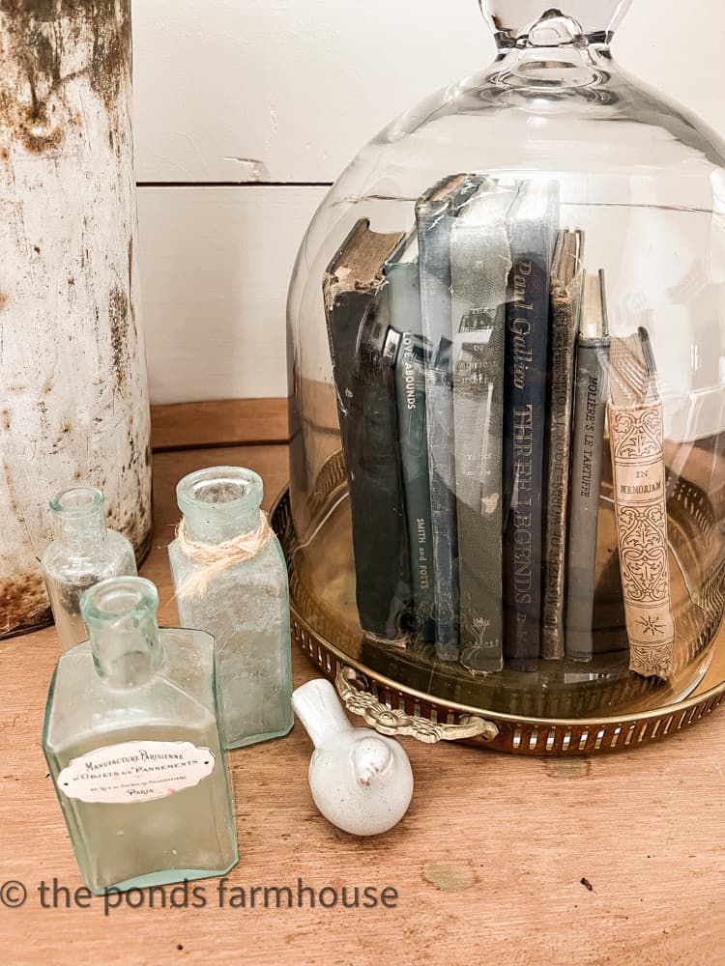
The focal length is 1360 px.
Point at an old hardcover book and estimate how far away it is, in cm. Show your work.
Pixel: (481, 417)
Endpoints: (481, 185), (481, 672)
Size in pixels = 672 - 185 = 487 px
True size ≈ 18.9 cm
Depth = focal length * true size / size in pixels = 1360 * 18.9 / 487 = 52.8 cm
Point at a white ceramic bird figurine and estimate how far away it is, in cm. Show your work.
Pixel: (352, 765)
Endpoints: (304, 684), (389, 827)
Size in pixels = sqrt((389 - 304)^2 + (827 - 684)^2) = 166 px
True size ≈ 6.2 cm
Depth = focal length * true size / size in pixels = 1360 * 6.2 / 166 = 50.8 cm
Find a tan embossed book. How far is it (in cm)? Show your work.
Pixel: (642, 505)
Endpoints: (630, 337), (653, 676)
Size in pixels = sqrt((653 - 630)^2 + (676 - 337)^2) = 340 px
True size ≈ 13.6 cm
Depth = focal length * true size / size in pixels = 1360 * 13.6 / 340 = 54.4 cm
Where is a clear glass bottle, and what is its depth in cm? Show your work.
Pixel: (138, 745)
Endpoints: (118, 580), (159, 884)
Size in pixels = sqrt((159 - 118)^2 + (884 - 580)^2) = 307 px
True size ≈ 10.6 cm
Depth = focal length * true size / size in pixels = 1360 * 10.6 / 307 = 47.0 cm
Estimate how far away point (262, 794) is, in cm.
53.1
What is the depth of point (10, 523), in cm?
59.5
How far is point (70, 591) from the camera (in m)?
0.54
